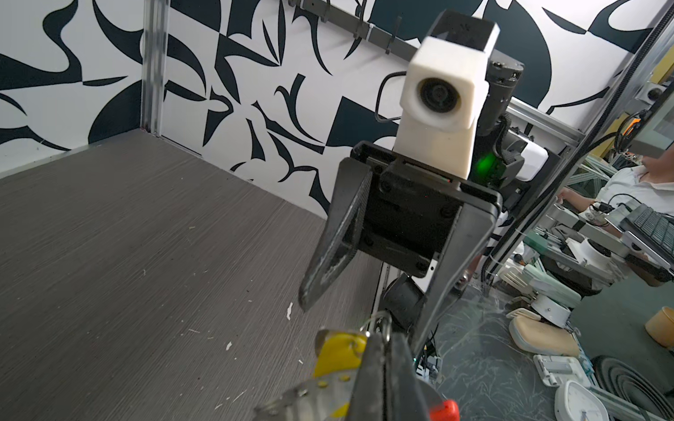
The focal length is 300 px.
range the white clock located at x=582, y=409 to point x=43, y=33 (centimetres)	122
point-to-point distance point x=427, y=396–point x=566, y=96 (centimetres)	73
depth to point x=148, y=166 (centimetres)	77
